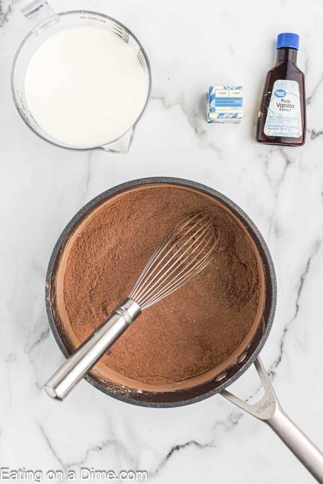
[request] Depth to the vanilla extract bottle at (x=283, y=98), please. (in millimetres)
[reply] 451
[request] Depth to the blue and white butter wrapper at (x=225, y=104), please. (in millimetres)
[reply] 449
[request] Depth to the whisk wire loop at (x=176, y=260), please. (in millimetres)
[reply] 430
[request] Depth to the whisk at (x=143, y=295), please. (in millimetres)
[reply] 429
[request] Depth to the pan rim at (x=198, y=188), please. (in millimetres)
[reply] 397
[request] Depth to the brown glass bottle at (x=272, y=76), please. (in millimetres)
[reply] 456
